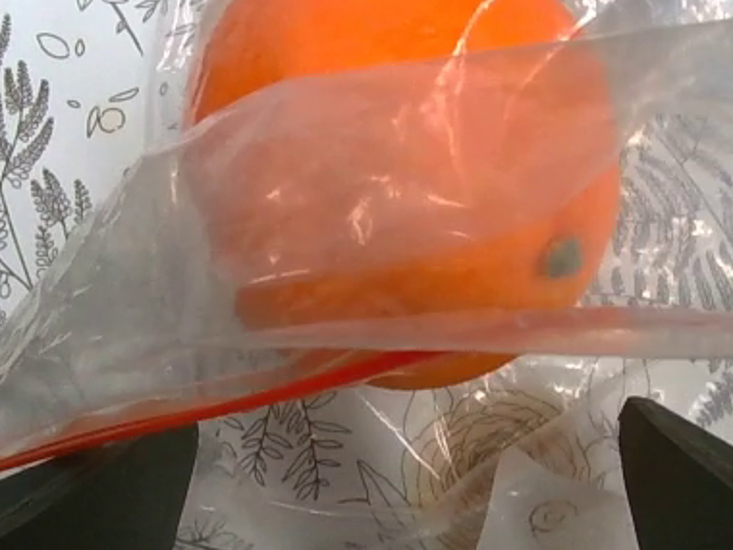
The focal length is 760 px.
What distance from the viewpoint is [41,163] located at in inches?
7.10

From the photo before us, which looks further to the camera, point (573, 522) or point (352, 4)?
point (573, 522)

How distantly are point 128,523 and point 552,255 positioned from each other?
0.257ft

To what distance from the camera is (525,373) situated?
6.52 inches

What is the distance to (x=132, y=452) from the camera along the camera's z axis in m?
0.118

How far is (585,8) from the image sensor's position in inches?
7.13

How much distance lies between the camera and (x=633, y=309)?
0.167 metres

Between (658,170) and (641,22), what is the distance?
36mm

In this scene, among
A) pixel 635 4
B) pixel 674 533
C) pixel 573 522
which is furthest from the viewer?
pixel 635 4

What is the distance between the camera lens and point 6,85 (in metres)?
0.184

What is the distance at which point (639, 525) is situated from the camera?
5.19 inches

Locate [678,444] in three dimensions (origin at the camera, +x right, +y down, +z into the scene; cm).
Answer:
(4.8, 2.6, 11.3)

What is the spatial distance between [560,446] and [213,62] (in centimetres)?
10.5

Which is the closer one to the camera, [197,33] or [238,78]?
[238,78]

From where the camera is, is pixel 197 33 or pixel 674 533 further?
pixel 197 33

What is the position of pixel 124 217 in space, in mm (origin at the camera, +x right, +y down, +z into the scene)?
(-54, -13, 174)

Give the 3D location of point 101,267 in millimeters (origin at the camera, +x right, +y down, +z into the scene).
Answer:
(-59, -2, 172)

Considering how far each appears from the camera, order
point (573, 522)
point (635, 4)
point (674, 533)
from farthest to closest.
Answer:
point (635, 4)
point (573, 522)
point (674, 533)

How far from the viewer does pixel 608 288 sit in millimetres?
169

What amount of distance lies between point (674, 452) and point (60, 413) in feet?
0.407

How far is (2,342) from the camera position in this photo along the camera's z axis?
17.1 cm

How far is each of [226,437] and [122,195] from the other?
0.195 feet
